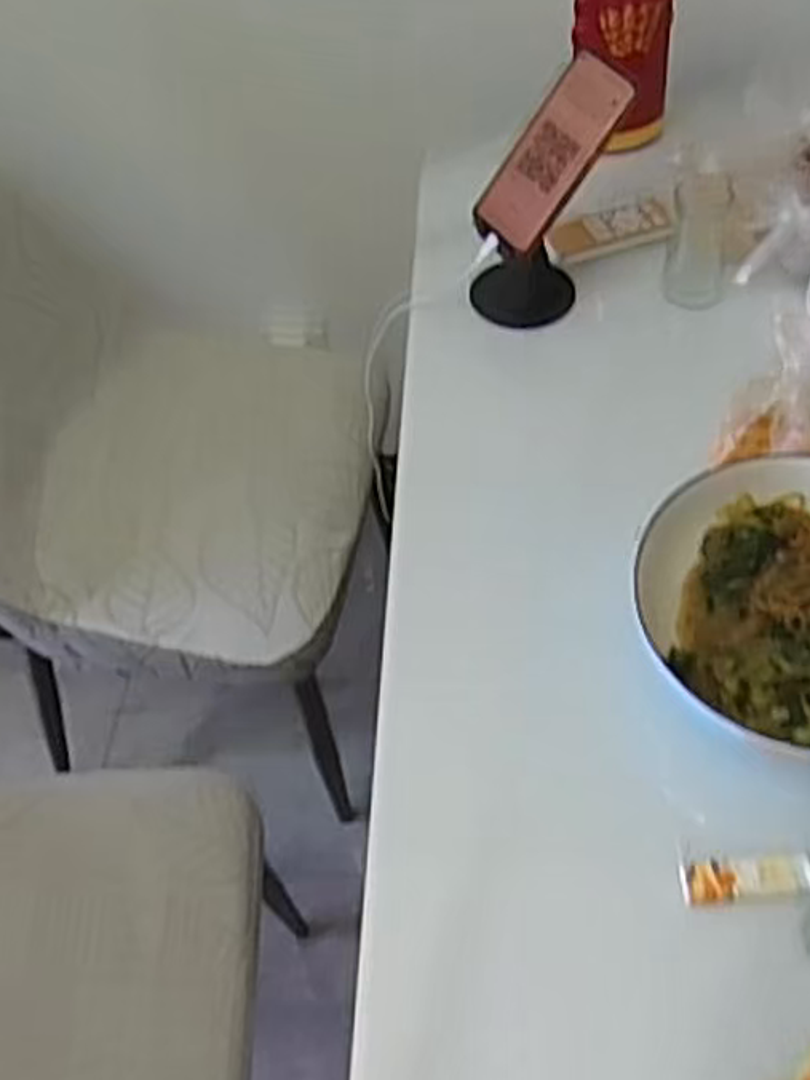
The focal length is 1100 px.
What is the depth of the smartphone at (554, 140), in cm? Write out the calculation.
Edge pixels: (613, 68), (498, 242)
Real size parallel to the image plane ≈ 16.6 cm
Size in pixels = √((613 − 498)² + (242 − 68)²) = 209 px
Depth = focal length × real size ÷ size in pixels = 1100 × 16.6 ÷ 209 = 87.4 cm
